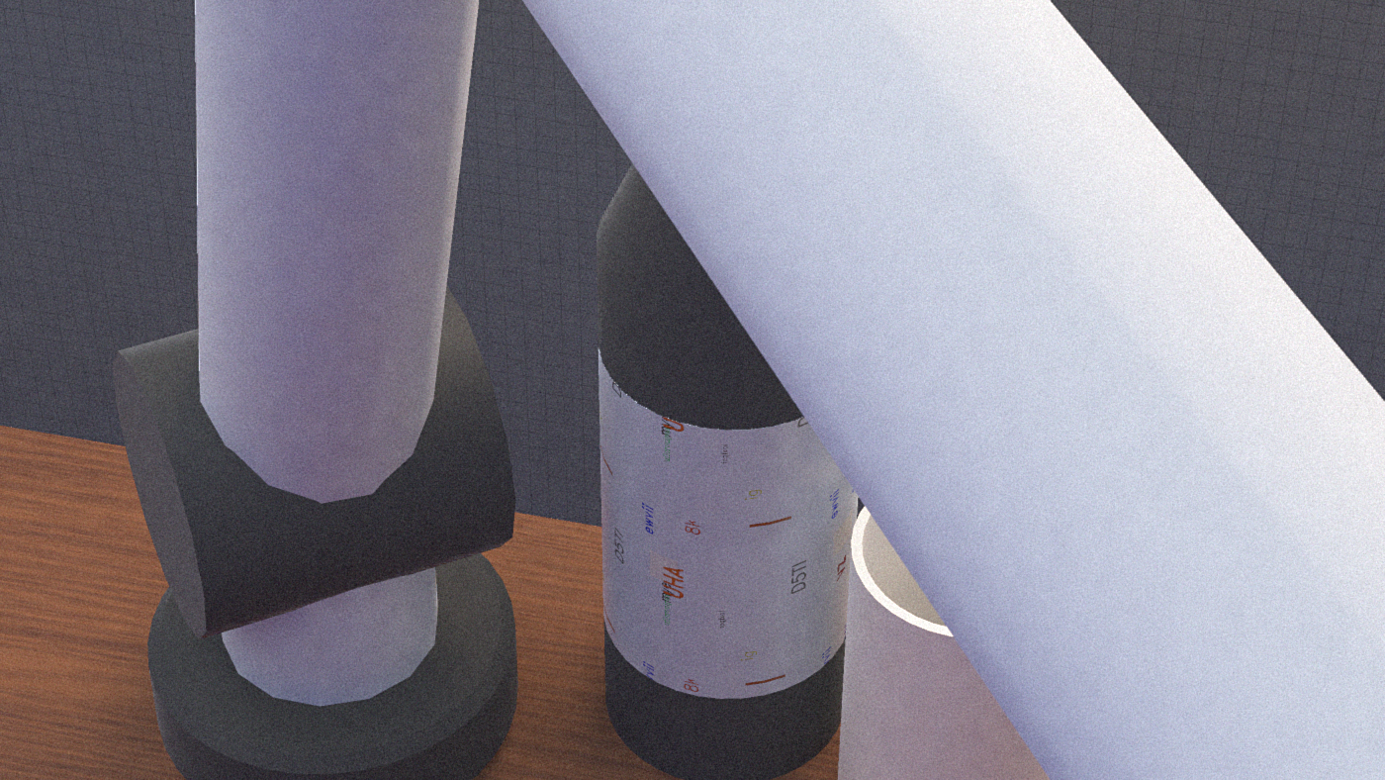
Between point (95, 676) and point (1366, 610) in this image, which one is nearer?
point (1366, 610)

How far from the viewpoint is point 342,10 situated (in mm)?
683

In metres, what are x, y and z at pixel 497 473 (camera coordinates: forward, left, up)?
(0.891, 0.056, -0.024)

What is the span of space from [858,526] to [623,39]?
43.0cm

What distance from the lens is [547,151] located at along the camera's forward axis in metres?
1.229

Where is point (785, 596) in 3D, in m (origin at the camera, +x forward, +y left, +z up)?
(0.910, -0.027, -0.060)

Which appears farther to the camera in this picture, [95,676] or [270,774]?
[95,676]

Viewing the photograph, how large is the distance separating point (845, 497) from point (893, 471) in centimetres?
48.0

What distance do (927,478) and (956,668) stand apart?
453 millimetres

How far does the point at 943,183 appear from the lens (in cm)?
42.7

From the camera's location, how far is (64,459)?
3.497ft

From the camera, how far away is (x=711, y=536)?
88.9 cm

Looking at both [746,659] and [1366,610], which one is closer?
[1366,610]

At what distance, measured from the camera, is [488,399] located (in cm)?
88.6

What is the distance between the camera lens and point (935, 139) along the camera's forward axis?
0.431 meters

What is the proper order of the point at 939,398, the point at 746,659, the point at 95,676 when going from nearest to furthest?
the point at 939,398
the point at 746,659
the point at 95,676

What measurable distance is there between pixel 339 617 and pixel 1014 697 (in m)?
0.523

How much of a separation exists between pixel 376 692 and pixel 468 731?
1.18 inches

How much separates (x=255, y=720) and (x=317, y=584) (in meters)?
0.067

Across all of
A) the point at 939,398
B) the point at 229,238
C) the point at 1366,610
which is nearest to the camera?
the point at 1366,610

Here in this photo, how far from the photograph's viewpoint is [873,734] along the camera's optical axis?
2.961 ft

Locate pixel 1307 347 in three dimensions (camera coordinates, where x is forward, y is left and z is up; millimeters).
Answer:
(412, -81, 6)

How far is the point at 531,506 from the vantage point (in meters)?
1.365
